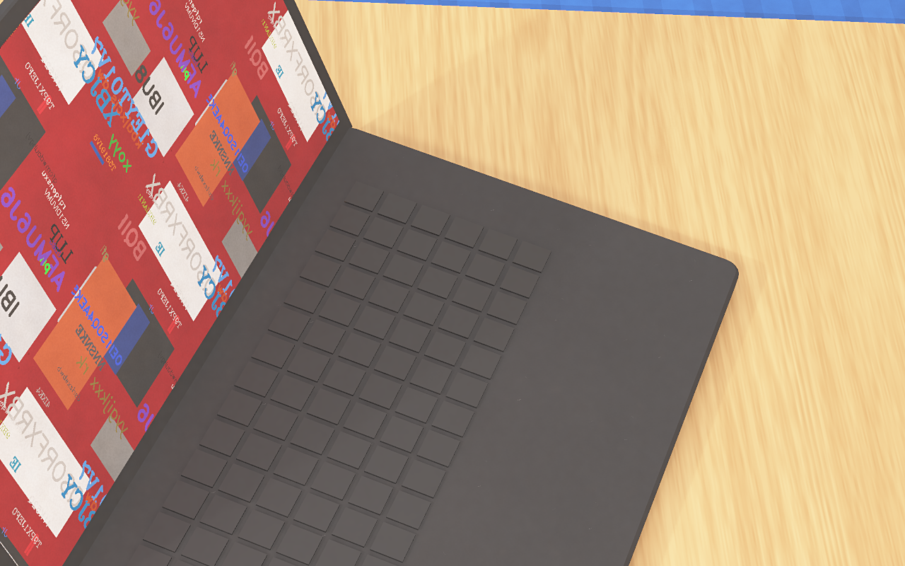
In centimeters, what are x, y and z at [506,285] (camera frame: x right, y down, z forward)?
(2.8, 0.1, 94.5)

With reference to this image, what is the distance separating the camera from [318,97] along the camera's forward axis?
97.9 cm

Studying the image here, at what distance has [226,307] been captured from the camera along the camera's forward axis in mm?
911

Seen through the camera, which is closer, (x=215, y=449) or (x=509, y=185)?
(x=215, y=449)

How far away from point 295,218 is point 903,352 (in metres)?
0.324

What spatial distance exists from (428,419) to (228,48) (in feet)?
0.679

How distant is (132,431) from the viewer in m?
0.848

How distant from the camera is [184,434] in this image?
2.849 ft

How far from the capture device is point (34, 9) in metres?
0.785

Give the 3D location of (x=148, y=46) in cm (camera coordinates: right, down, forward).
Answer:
(-14.1, -10.9, 85.2)

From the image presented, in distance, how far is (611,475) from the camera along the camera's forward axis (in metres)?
0.878

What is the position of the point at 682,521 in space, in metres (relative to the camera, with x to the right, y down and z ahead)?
(0.110, 0.113, 0.880)

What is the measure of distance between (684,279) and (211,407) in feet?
0.843

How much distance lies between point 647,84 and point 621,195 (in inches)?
3.59

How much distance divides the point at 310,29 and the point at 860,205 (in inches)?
12.96

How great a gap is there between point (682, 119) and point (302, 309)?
0.876 feet

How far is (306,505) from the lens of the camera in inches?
33.42

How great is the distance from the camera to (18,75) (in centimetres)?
77.7

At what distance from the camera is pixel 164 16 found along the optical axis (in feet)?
2.829

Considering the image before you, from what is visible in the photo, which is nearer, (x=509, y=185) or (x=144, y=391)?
(x=144, y=391)

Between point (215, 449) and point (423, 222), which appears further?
point (423, 222)
